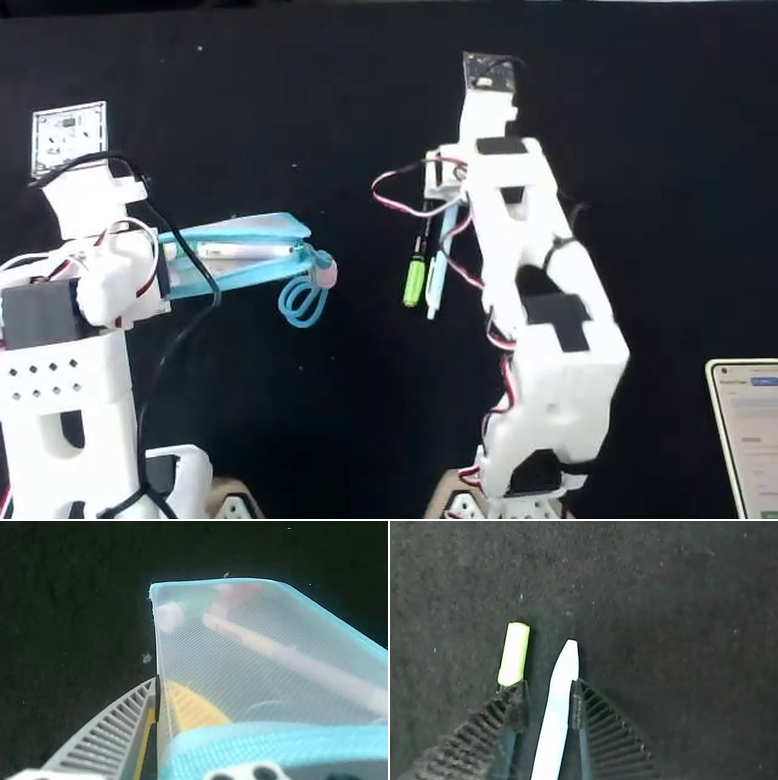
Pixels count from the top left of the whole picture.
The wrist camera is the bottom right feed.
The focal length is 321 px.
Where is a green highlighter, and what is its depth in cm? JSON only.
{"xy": [515, 653], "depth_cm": 13.3}
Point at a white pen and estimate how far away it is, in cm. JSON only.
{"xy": [555, 710], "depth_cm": 13.3}
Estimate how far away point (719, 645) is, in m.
0.131
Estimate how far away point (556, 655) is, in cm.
14.0
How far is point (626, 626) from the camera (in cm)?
13.5
